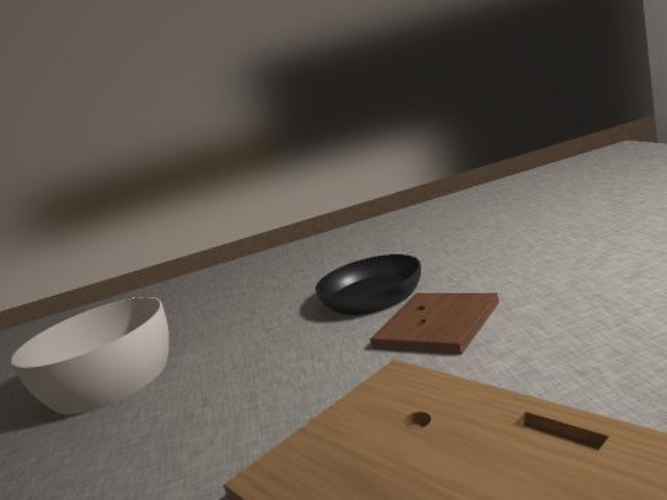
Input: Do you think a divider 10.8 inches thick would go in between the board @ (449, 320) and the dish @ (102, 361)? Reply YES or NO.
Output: NO
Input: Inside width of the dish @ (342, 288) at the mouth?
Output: 3.6 inches
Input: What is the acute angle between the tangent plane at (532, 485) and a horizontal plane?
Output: 0°
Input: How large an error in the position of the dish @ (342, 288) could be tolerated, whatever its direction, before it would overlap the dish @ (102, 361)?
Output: 5.0 inches
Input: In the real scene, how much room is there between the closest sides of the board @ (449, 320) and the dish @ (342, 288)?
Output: 0.3 inches
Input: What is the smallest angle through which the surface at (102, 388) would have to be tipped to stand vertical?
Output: 18°
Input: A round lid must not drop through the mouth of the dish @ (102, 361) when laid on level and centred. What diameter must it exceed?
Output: 4.6 inches
